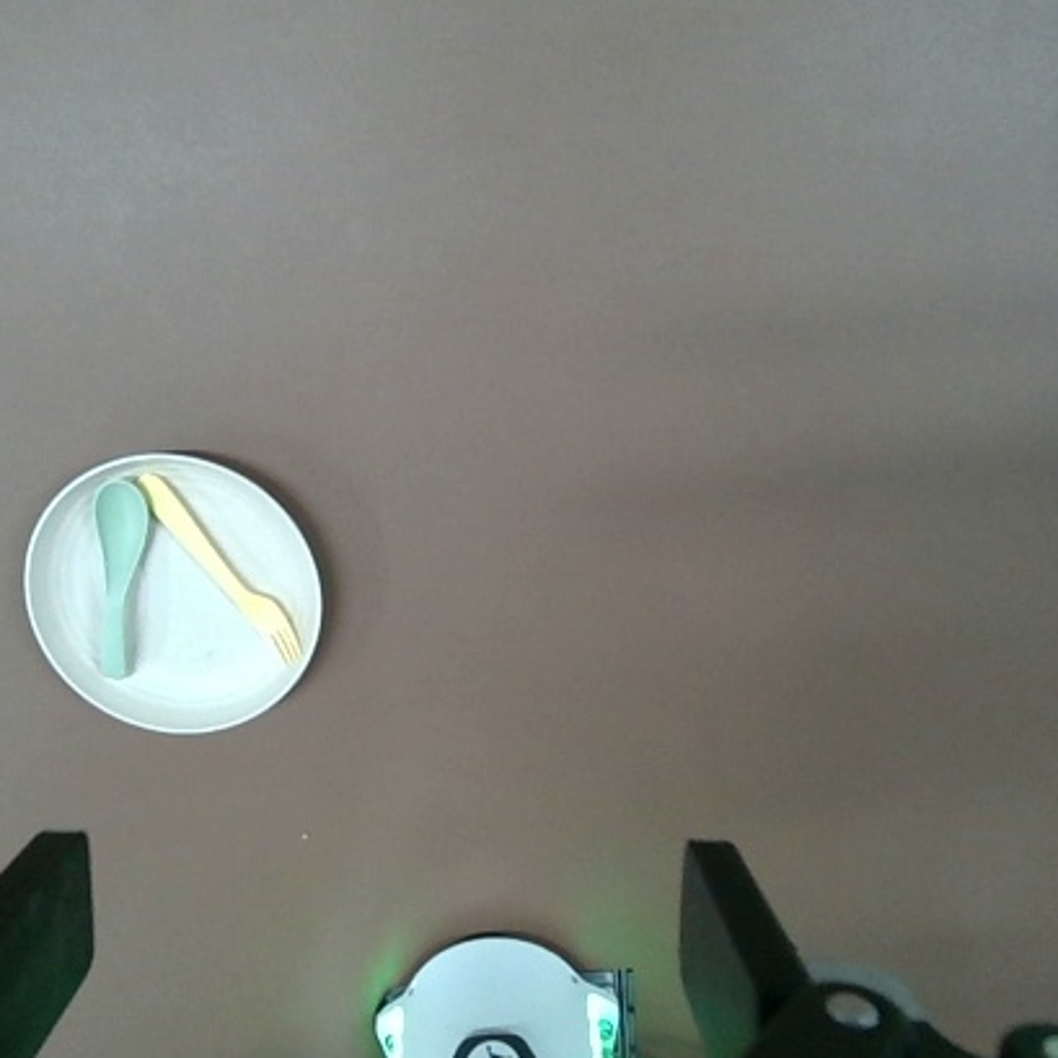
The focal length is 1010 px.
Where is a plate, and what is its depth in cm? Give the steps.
Pixel: (205, 673)
Edges: (27, 593), (322, 593)
Apparent size = 322 - 27 = 295 px
Physical size ≈ 20.1 cm
Distance from the camera = focal length * physical size / apparent size = 1010 * 20.1 / 295 = 68.8 cm
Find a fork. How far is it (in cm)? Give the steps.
Pixel: (257, 609)
Edges: (139, 478), (301, 652)
Apparent size = sqrt((301 - 139)^2 + (652 - 478)^2) = 238 px
Physical size ≈ 15.9 cm
Distance from the camera = focal length * physical size / apparent size = 1010 * 15.9 / 238 = 67.5 cm
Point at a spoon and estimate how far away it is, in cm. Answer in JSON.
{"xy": [120, 505], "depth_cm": 66.0}
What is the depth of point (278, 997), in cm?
78.3
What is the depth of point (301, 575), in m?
0.675
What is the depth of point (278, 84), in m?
0.596
